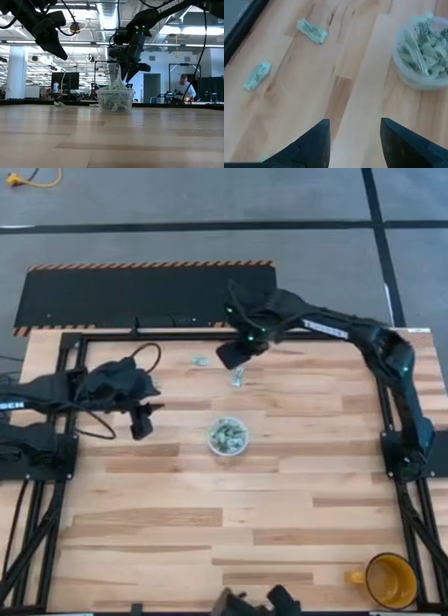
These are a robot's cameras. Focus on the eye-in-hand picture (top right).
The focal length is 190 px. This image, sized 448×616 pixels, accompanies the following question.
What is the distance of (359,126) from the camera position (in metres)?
0.262

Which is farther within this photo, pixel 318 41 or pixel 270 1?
pixel 270 1

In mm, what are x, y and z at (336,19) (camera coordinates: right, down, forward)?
(1, -119, 363)

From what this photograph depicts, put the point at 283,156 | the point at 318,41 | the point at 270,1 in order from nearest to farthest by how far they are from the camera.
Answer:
the point at 283,156
the point at 318,41
the point at 270,1

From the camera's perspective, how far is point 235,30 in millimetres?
358

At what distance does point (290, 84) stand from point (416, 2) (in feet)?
0.901

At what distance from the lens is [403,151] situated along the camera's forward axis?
0.244 ft

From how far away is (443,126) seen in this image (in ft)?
0.817

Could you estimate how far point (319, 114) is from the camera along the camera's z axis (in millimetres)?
277

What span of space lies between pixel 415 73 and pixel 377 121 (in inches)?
3.18

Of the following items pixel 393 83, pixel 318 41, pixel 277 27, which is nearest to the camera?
pixel 393 83

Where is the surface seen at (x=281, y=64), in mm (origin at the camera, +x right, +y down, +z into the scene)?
(-91, -32, 328)

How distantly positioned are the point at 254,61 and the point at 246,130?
12.1cm

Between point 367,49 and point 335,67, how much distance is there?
0.061m

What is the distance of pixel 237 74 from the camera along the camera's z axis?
1.076 ft

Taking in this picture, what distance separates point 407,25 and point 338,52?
0.114 metres

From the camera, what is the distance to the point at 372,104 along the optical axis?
0.903 feet

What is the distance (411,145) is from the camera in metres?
0.070

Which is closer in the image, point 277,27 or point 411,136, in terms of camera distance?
point 411,136

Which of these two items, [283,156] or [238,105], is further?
[238,105]

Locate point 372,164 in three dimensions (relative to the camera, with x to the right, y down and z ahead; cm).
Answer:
(4.6, 10.1, 23.7)

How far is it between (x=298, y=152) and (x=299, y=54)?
0.282 m

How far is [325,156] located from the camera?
0.086 m
